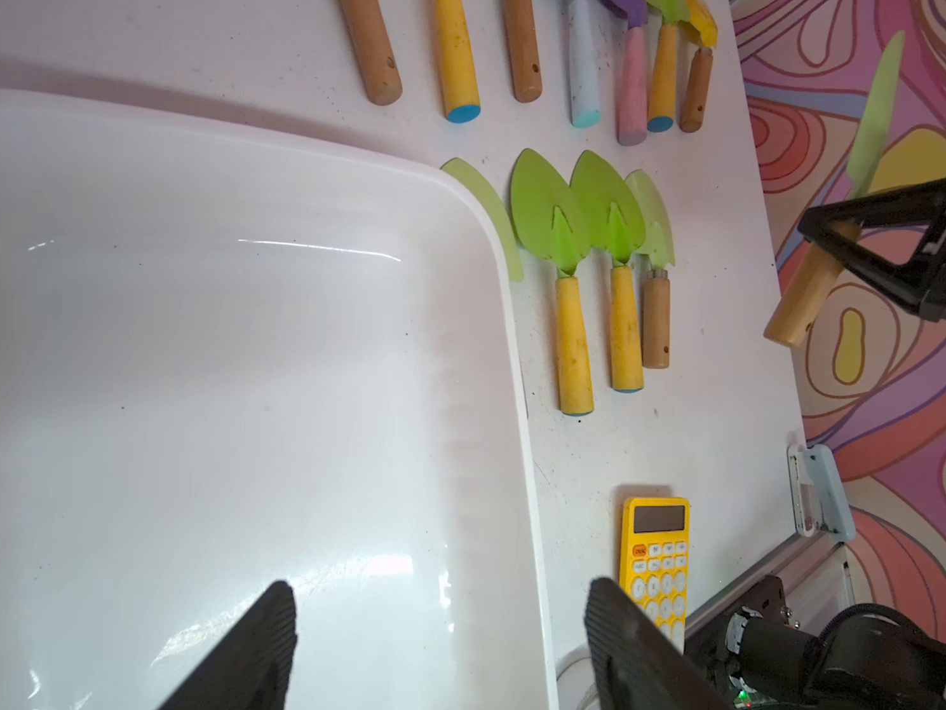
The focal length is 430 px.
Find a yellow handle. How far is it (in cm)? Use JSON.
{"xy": [575, 393], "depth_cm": 32.5}
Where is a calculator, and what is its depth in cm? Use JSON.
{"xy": [656, 517], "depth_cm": 36.5}
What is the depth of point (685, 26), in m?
0.490
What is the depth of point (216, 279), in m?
0.218
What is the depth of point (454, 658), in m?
0.266
